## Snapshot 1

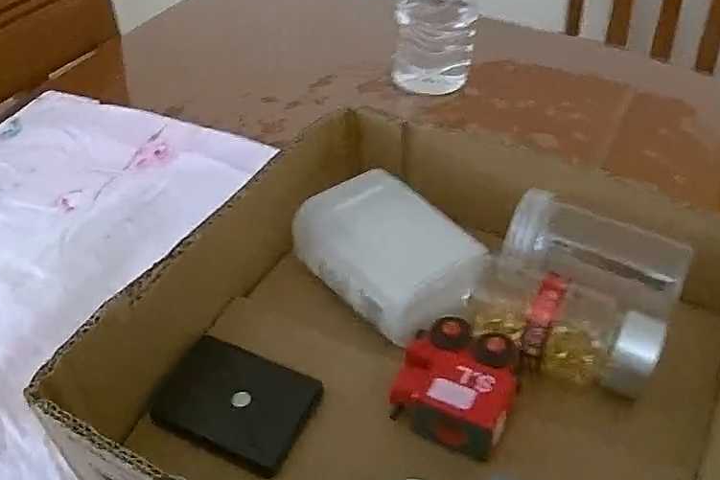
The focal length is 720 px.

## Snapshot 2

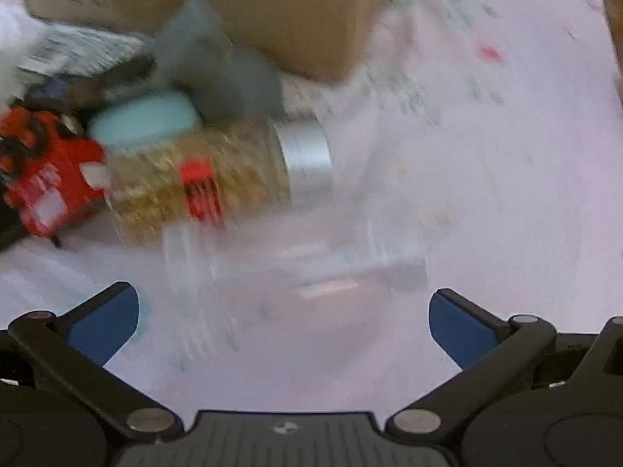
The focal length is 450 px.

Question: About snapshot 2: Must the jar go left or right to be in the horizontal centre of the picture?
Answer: right

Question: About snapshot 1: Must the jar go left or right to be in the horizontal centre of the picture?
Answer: left

